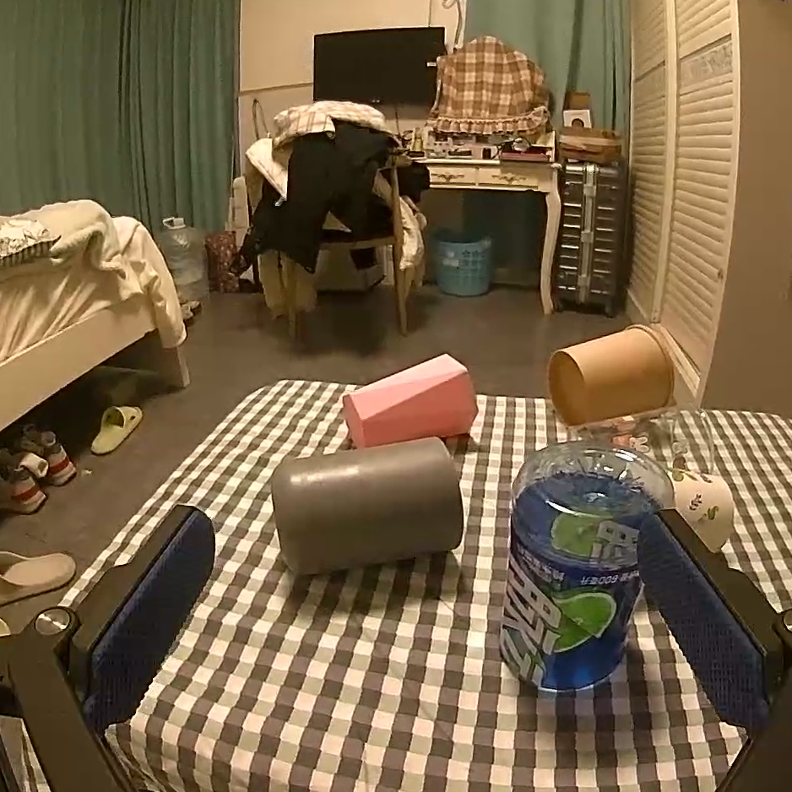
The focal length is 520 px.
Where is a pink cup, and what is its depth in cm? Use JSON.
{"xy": [410, 407], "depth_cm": 40.3}
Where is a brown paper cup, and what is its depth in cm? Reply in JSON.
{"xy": [612, 382], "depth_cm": 41.3}
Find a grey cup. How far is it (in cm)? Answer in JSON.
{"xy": [368, 504], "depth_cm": 26.8}
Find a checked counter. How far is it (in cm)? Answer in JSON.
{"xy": [358, 716], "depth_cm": 19.9}
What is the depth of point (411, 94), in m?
2.505
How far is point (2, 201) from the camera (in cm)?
203.7
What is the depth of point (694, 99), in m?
1.451
